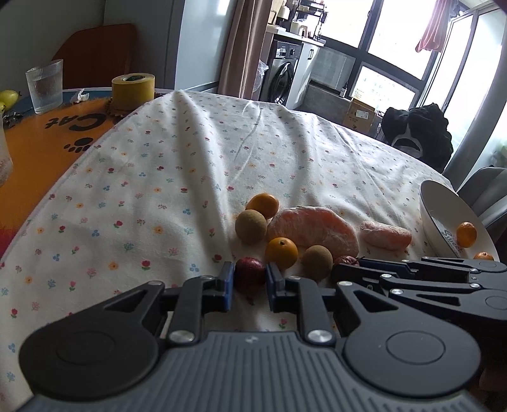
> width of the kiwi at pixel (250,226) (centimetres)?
Around 2.7 cm.
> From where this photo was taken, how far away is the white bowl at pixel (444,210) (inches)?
Around 12.0 in.
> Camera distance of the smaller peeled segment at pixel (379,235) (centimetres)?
Around 21.9 cm.
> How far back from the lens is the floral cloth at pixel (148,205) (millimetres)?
Around 200 mm.
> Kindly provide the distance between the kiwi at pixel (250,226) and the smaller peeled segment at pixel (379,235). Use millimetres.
Around 138 mm.
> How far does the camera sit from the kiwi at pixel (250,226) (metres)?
Around 0.188 m.
